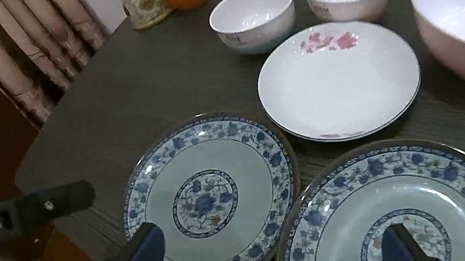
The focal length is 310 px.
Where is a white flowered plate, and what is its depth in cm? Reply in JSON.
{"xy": [338, 79], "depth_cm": 33.1}
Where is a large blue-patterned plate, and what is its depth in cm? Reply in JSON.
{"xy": [343, 251], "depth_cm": 22.4}
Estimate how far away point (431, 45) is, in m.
0.260
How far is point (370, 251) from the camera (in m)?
0.219
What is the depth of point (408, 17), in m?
0.374
